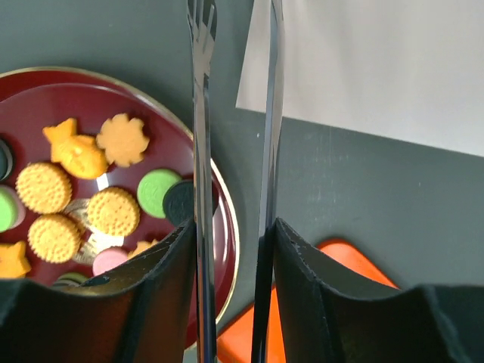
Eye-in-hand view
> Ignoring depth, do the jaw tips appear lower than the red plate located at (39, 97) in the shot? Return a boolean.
True
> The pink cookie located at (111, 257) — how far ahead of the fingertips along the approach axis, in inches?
2.0 inches
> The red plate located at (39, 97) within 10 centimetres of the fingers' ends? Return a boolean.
False
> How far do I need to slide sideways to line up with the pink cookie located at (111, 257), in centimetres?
Left by 12.3 centimetres
